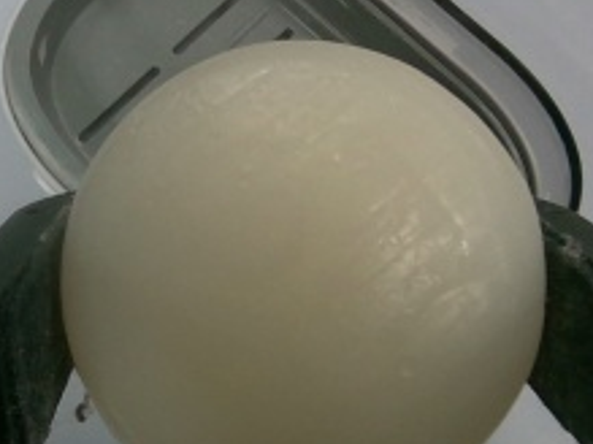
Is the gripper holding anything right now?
Yes, it appears to have a smooth, round, off-white object between its fingers.
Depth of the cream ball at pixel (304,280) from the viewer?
72 mm.
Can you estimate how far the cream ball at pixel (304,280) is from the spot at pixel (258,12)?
97 mm.
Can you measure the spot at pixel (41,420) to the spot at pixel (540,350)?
70 mm.
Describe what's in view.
A large, shiny cream-coloured round object fills most of the view between two dark gripper fingers, with a grey rounded container on a pale surface behind it.
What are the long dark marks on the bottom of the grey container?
They look like narrow straight slots or grooves.
